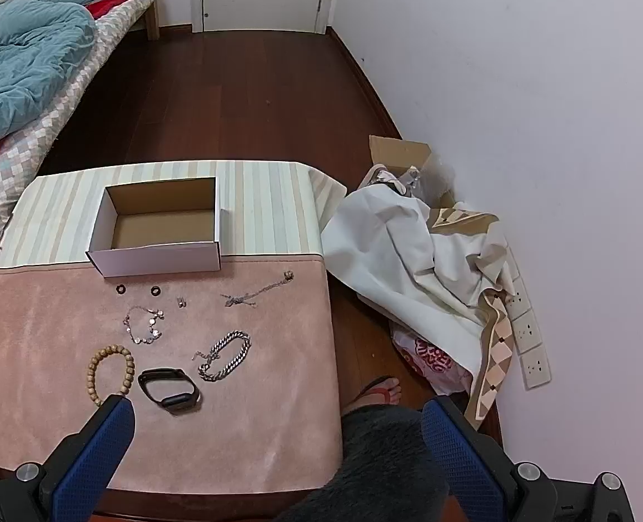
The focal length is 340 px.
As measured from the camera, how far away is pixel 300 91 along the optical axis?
1.604 metres

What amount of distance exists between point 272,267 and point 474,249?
0.527 meters

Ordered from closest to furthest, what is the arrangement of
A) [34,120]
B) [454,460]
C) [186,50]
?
[454,460] < [34,120] < [186,50]

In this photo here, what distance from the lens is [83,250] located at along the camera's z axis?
1.463 feet

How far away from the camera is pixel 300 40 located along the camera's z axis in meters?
2.037

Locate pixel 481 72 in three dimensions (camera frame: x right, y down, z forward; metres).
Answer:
(0.484, -0.563, 0.823)

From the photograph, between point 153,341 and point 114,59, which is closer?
point 153,341

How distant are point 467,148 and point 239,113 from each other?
97.7cm

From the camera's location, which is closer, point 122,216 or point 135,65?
point 122,216

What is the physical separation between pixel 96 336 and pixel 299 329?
28.3 centimetres

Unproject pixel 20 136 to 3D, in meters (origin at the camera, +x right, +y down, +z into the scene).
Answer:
(-0.696, -0.332, 0.545)

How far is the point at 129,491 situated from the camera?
290 mm

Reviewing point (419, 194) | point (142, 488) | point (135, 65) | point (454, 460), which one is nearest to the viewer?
point (454, 460)

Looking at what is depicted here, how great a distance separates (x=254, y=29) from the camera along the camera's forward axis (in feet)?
6.720

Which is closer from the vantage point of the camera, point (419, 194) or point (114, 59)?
point (419, 194)

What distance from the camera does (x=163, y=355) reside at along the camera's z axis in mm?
393

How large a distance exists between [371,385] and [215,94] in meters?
1.449

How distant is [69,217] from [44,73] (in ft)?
1.771

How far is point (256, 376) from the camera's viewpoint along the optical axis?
1.331 ft

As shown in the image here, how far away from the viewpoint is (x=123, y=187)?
44.7 centimetres

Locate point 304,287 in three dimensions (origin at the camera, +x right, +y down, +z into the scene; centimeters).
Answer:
(-2.4, 3.8, 48.8)

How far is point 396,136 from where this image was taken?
1420mm

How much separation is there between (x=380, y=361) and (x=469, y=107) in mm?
809
